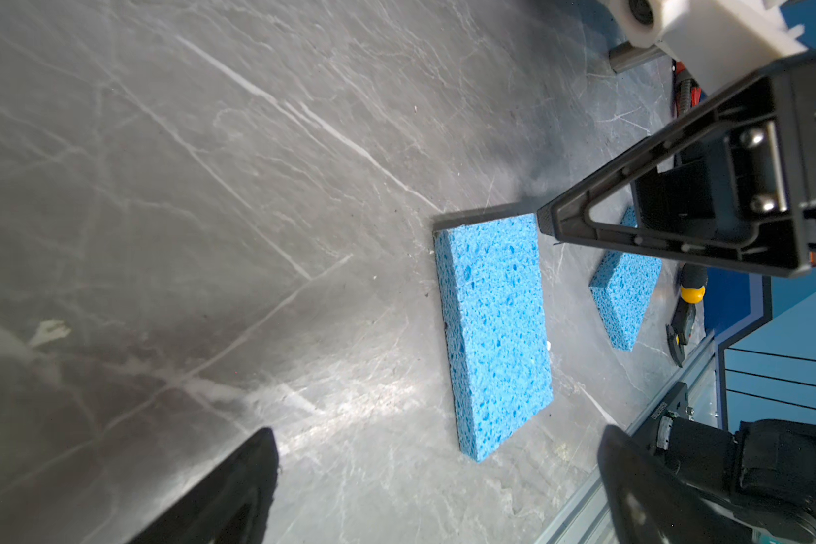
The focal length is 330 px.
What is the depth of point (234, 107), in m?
0.118
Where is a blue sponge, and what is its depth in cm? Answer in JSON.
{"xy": [488, 255], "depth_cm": 18.7}
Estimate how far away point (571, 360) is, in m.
0.266
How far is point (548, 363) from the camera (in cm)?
22.3
